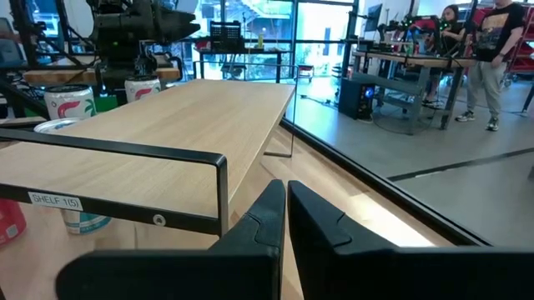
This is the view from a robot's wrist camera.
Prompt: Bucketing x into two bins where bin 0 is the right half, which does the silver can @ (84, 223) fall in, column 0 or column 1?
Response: column 1

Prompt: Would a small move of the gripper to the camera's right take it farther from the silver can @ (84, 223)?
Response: yes

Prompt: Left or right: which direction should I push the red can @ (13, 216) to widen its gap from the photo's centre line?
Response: left

